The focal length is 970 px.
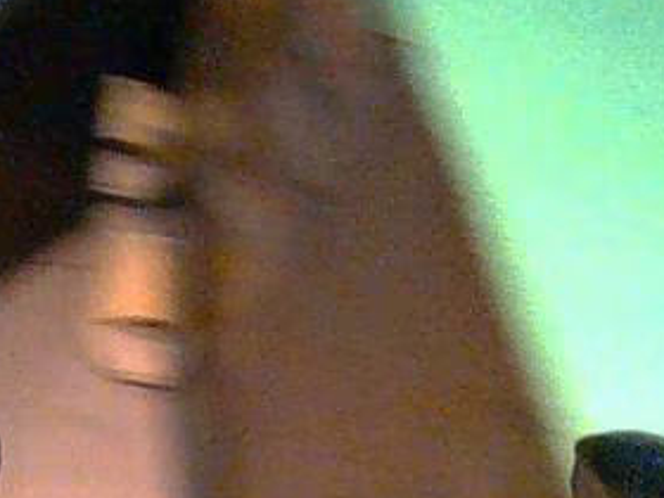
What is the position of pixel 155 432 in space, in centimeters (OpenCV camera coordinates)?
(-14.7, 15.4, 79.1)

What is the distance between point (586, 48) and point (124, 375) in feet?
1.897

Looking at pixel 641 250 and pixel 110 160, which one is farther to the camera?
pixel 110 160

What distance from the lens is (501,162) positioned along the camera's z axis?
27.0 cm

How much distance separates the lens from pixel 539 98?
0.295 metres

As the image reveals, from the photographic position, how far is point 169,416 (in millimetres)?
805

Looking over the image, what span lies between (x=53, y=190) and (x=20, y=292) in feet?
0.312

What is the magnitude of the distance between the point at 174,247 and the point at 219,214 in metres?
0.093

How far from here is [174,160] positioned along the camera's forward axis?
901 mm

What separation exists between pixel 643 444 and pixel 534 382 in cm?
12.8

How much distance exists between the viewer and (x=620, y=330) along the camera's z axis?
0.783ft

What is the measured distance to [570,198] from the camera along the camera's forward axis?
0.268 m

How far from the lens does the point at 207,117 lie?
0.819m

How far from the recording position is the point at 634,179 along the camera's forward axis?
284 millimetres

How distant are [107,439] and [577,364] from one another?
2.004 ft

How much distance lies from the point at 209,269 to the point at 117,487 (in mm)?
193

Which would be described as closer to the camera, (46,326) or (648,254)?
(648,254)

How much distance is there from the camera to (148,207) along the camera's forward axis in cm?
88.7

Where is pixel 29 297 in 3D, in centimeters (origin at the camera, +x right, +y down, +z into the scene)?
(-26.7, 4.2, 83.3)

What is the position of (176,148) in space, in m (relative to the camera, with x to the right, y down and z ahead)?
(-0.144, -0.092, 0.903)
